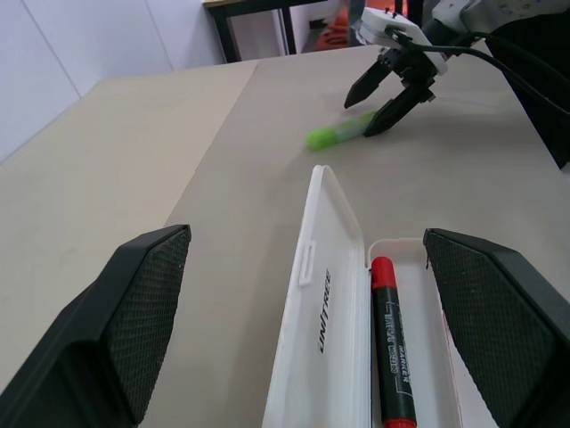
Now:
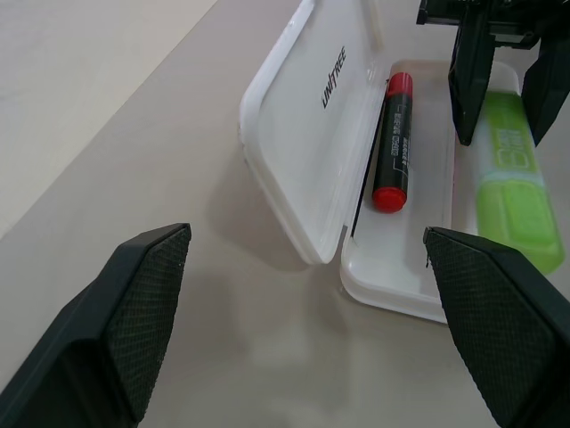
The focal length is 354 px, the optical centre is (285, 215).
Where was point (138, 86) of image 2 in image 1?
hidden
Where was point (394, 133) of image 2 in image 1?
[389, 341]
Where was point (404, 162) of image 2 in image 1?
[406, 379]
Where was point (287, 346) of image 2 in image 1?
out of view
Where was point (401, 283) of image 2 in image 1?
out of view
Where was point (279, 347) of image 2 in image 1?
out of view
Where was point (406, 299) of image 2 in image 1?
out of view
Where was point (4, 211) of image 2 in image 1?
out of view
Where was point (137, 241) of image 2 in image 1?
on the gripper
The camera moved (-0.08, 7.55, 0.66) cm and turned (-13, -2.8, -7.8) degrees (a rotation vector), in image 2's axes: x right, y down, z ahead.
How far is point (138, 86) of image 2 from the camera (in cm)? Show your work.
Match in image 1: hidden, so can't triangulate
Depth ≈ 31.7 cm
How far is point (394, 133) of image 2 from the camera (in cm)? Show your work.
Match in image 1: (389, 341)
Lens distortion: small
Corrected for the turn = (389, 341) rotated by (13, 2.8, 7.8) degrees = (390, 271)
Parallax in y = 271 - 133 = 138 px
Pixels from centre = 271 - 215 = 56 px
Depth = (focal length · move down - pixels from centre · move ahead) / parallax = (354 · 7.55 - 56 · 0.66) / 138 = (2672.7 - 36.96) / 138 = 2635.74 / 138 = 19.1 cm
